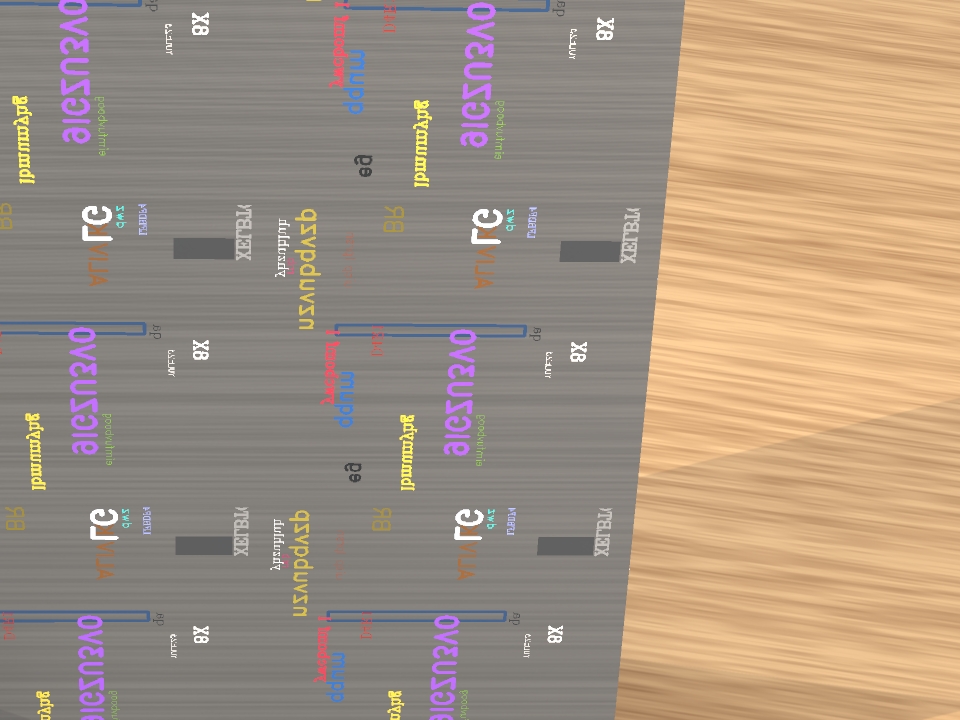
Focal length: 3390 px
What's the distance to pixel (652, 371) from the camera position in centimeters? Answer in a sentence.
It's 106.4 cm away.
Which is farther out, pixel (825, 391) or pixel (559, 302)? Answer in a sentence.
Pixel (825, 391) is further away.
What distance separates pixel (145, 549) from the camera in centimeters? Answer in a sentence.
Its depth is about 85.3 cm.
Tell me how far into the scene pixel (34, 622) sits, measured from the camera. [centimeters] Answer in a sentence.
It's roughly 86.5 cm from the lens.
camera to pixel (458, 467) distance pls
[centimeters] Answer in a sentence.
It's roughly 84.3 cm from the lens.
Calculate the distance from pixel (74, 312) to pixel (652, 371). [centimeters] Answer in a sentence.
I'd say 29.8 cm.
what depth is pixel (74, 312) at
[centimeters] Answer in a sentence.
Its depth is about 80.7 cm.
